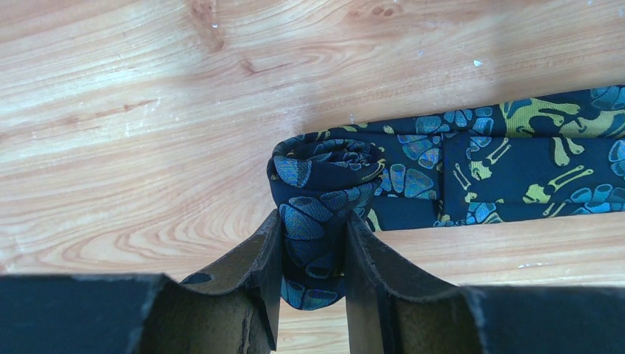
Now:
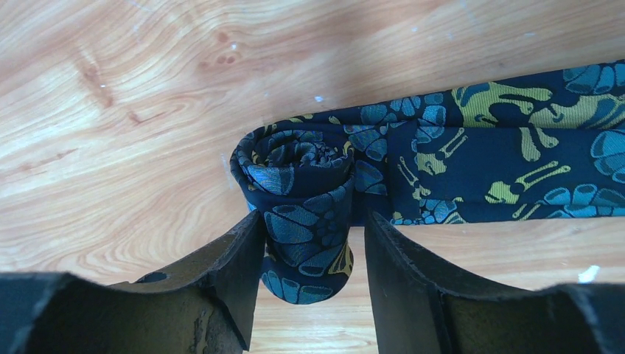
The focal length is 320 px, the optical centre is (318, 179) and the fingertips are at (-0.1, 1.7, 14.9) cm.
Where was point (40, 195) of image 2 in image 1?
[82, 156]
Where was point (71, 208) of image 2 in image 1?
[126, 174]
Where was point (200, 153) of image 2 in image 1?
[324, 113]
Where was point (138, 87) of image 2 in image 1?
[264, 31]
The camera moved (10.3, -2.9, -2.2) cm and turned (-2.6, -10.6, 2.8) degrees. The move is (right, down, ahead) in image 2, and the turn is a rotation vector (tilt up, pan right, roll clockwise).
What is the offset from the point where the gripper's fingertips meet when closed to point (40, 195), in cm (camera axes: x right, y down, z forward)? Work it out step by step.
Same point in image 1: (82, 156)
Lens distortion: small
Corrected for the turn = (82, 156) rotated by (2.6, 10.6, -2.8) degrees = (162, 154)
Shift in x = 162 − 40 = 122 px
Pixels from centre = 162 − 318 = -156 px
Depth = (focal length × move right − pixels from centre × move ahead) ÷ shift = (320 × 10.3 − (-156) × (-2.2)) ÷ 122 = (3296 − 343.2) ÷ 122 = 2952.8 ÷ 122 = 24.2 cm
Right of the camera ≈ -21.3 cm
Down from the camera ≈ 1.2 cm
From the fingertips = (right, down, depth) − fingertips = (-21.3, 1.2, 24.2) − (-0.1, 1.7, 14.9) = (-21.2, -0.5, 9.3) cm
Would the fingertips close on that exact spot? no
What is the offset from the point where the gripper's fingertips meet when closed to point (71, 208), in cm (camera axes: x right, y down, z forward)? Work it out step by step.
Same point in image 1: (126, 174)
Lens distortion: small
Corrected for the turn = (126, 174) rotated by (2.6, 10.6, -2.8) degrees = (199, 168)
Shift in x = 199 − 71 = 128 px
Pixels from centre = 199 − 318 = -119 px
Depth = (focal length × move right − pixels from centre × move ahead) ÷ shift = (320 × 10.3 − (-119) × (-2.2)) ÷ 128 = (3296 − 261.8) ÷ 128 = 3034.2 ÷ 128 = 23.7 cm
Right of the camera ≈ -18.5 cm
Down from the camera ≈ 2.1 cm
From the fingertips = (right, down, depth) − fingertips = (-18.5, 2.1, 23.7) − (-0.1, 1.7, 14.9) = (-18.4, 0.4, 8.8) cm
Would the fingertips close on that exact spot? no
